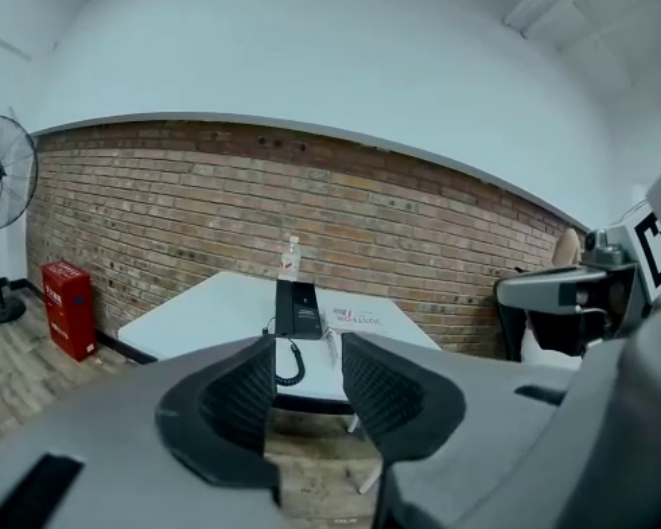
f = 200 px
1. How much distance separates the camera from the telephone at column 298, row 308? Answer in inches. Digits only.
21.9
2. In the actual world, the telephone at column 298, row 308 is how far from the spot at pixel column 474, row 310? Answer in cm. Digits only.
108.2
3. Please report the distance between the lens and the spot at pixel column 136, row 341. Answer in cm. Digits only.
30.6
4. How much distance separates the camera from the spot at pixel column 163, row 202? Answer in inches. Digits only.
31.7
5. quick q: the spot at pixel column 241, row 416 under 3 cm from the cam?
no
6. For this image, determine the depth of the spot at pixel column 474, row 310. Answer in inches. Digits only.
42.7
